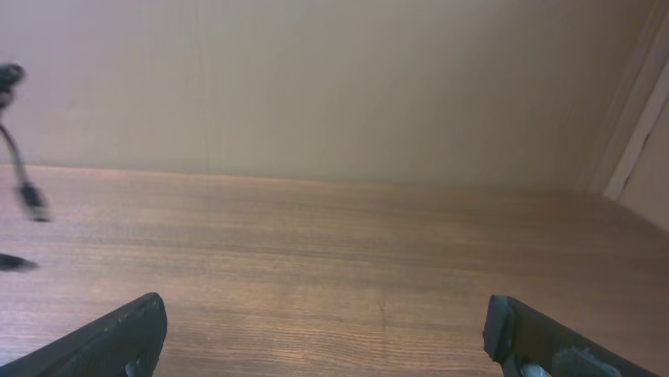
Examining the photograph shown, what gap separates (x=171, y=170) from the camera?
63.7 centimetres

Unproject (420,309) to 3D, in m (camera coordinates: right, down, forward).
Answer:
(0.093, 0.126, 0.351)

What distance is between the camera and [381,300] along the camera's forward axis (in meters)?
0.361

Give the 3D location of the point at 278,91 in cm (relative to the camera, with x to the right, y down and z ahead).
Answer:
(-9.0, -16.5, 58.1)

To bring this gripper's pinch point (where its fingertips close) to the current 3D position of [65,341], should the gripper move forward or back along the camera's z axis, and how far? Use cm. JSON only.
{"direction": "back", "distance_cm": 3.1}

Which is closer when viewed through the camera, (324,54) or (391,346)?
(391,346)

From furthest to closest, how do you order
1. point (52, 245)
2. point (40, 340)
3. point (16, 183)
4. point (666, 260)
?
point (16, 183) → point (666, 260) → point (52, 245) → point (40, 340)

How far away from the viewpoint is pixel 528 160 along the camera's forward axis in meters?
0.633

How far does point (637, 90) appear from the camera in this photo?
0.577m

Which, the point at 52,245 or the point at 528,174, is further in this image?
the point at 528,174

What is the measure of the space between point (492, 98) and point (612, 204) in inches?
11.70

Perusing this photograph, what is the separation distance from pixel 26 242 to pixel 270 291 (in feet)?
1.044

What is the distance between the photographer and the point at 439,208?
55.6 cm

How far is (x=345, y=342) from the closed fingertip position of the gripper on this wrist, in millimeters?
239

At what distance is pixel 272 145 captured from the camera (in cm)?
62.0

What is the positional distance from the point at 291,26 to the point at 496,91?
14.26 inches

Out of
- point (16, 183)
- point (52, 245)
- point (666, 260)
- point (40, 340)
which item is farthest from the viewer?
point (16, 183)

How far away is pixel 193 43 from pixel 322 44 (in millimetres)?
209

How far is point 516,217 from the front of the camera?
54.5cm

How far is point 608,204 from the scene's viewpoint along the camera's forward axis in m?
0.611

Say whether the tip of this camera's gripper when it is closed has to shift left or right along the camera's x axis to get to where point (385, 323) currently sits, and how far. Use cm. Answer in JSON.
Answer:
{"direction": "right", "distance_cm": 5.4}

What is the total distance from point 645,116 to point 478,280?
0.477 meters

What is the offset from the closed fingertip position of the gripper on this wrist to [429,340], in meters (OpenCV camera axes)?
(0.092, 0.108, 0.221)

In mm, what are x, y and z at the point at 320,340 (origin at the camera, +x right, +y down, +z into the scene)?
(-10, 140, 309)

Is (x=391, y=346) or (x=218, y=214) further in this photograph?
(x=218, y=214)

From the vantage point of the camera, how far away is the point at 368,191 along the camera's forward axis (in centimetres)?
60.3
